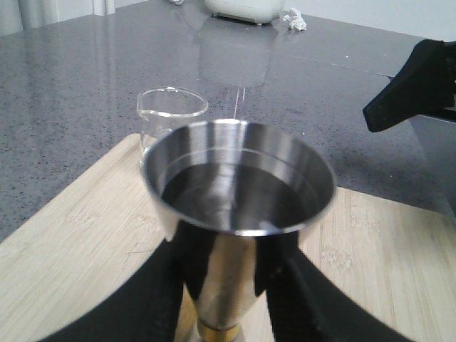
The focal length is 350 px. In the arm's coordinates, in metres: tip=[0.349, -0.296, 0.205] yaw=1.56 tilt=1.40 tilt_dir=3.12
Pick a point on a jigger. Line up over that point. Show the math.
Jigger: pixel (236, 185)
Where the gripper would land: below the picture
Gap right in the picture: about 0.001 m
Gap up in the picture: about 0.013 m
Picture right, in the arm's axes = (cos(yaw), sin(yaw)) = (cos(1.56), sin(1.56)) = (0.011, 1.000)
Picture up, in the arm's axes = (-sin(yaw), cos(yaw)) = (-1.000, 0.011)
Move = gap right * picture right + gap up * picture up = 0.001 * (0.011, 1.000) + 0.013 * (-1.000, 0.011) = (-0.013, 0.001) m
Target = tip + move = (0.349, -0.296) + (-0.013, 0.001) = (0.336, -0.295) m
Length of the move = sqrt((-0.013)^2 + 0.001^2) = 0.013 m
Lined up before the move (within 0.02 m)? 0.013 < 0.02, so yes
